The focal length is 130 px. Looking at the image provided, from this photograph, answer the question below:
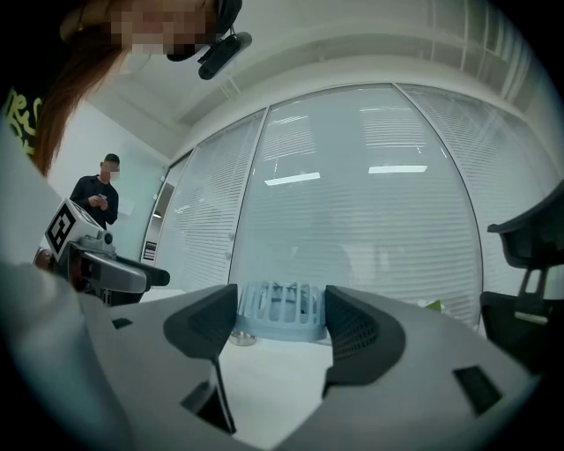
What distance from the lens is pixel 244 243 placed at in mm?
610

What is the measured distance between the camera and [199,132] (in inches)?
62.27

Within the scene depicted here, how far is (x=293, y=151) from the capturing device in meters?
0.670

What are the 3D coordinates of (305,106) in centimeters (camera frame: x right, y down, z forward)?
(16.4, -87.1, 79.2)

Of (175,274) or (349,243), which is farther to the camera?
(175,274)

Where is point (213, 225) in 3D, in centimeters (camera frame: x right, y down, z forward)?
(-41.7, 1.2, 74.3)

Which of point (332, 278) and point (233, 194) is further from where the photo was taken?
point (233, 194)

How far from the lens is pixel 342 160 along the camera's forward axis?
53.8 cm

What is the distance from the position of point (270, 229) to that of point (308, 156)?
410 mm

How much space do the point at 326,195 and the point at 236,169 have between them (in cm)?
63.0

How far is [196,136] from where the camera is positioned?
5.165 ft

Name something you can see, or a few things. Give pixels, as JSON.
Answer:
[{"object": "fan", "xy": [282, 311]}]

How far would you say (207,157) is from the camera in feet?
3.708

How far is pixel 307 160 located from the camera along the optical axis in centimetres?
61.6

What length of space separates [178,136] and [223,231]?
2825 millimetres

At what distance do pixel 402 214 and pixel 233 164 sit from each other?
100.7cm

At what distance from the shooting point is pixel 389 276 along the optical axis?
0.348 metres

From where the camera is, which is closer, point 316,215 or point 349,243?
point 349,243
